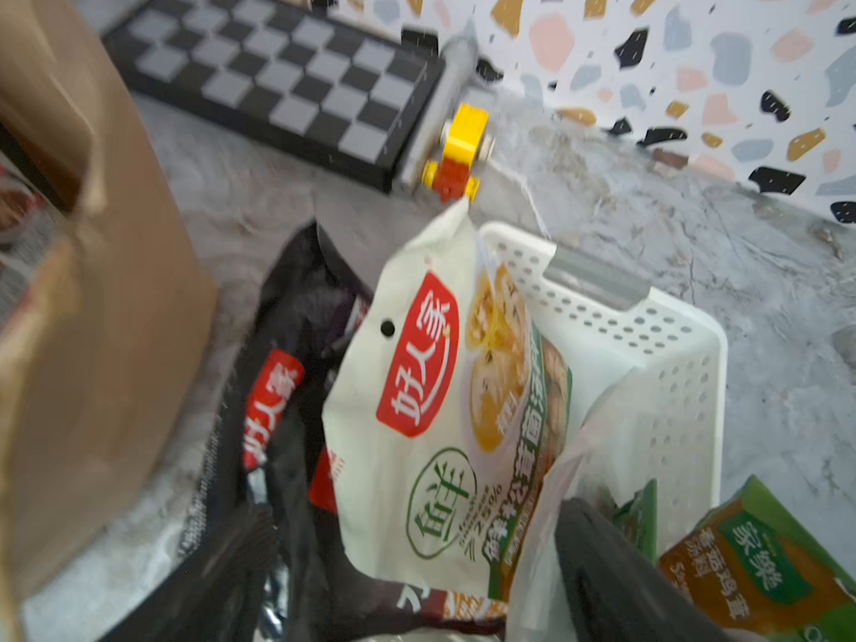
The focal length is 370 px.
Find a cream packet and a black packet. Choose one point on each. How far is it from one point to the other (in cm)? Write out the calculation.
Cream packet: pixel (426, 390), depth ≈ 18.3 cm
Black packet: pixel (270, 414), depth ≈ 16.0 cm
Difference in the image plane ≈ 6.8 cm
Depth difference = 18.3 - 16.0 = 2.3 cm
Distance = sqrt(difference in the image plane^2 + depth difference^2) = sqrt(6.8^2 + 2.3^2) = 7.2 cm
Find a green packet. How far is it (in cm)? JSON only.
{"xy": [756, 575], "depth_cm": 19.1}
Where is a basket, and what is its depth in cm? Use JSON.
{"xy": [669, 344], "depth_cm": 32.3}
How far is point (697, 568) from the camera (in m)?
0.220
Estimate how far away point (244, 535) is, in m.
0.083
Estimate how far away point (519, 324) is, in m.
0.249
